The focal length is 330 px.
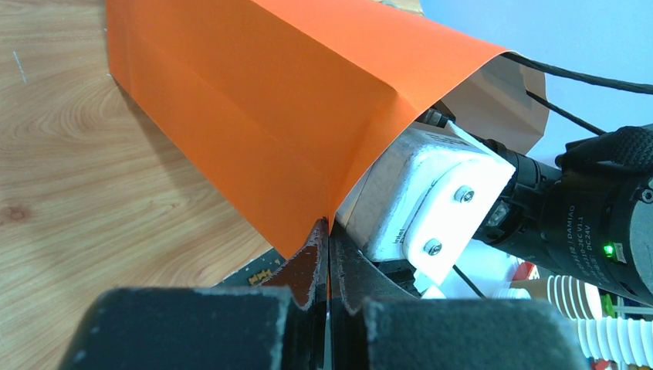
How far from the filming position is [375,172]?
0.355 feet

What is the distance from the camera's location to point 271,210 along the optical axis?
0.156 meters

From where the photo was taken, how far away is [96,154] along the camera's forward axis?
0.852 ft

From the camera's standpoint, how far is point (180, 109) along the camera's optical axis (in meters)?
0.197

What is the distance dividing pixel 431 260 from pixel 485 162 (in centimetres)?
3.7

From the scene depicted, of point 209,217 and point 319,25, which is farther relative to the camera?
point 209,217

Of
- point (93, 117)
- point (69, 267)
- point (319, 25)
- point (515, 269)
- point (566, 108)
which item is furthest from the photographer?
point (515, 269)

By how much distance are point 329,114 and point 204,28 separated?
0.272 feet

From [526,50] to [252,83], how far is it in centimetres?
73.4

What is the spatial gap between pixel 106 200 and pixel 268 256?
159 mm

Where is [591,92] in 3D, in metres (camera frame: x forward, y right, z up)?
(0.635, 0.517, 0.181)

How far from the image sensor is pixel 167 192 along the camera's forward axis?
0.289 metres

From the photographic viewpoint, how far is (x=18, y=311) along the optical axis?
0.701ft

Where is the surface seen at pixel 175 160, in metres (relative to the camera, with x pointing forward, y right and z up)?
(0.301, -0.135, 0.022)

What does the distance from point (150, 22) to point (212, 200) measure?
0.165 metres

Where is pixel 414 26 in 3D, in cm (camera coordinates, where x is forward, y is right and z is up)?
(12.5, 3.3, 6.0)

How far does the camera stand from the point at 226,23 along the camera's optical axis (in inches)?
5.56

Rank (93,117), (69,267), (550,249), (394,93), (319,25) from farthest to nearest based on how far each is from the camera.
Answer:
(93,117), (69,267), (550,249), (319,25), (394,93)

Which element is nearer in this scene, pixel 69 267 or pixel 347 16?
pixel 347 16

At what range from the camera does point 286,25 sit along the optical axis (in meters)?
0.119

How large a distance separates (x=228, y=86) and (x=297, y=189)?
0.195 ft

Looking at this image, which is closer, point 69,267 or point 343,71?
point 343,71

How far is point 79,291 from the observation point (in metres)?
0.236
